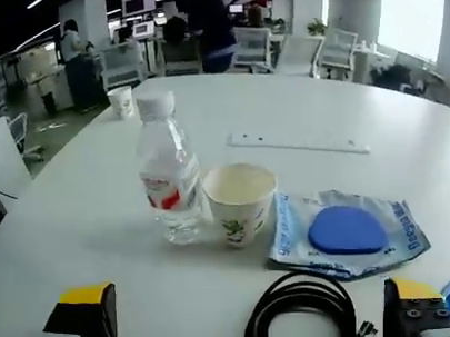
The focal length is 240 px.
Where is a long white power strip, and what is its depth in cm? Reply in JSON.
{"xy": [302, 141], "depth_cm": 46.6}
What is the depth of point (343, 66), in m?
2.687
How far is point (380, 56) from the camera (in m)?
2.384
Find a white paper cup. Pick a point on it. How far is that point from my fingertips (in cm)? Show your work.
Where the fingertips would meet: at (237, 275), depth ≈ 12.4 cm
White paper cup: at (240, 189), depth ≈ 26.0 cm
Ahead = object depth − fingertip depth = 26.0 − 12.4 = 13.6 cm
Right of the fingertips ≈ 0.1 cm
Down from the fingertips ≈ -4.6 cm
Straight-line distance = √(ahead² + right² + down²) = √(13.6² + 0.1² + (-4.6)²) = 14.4 cm
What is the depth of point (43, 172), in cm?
40.2
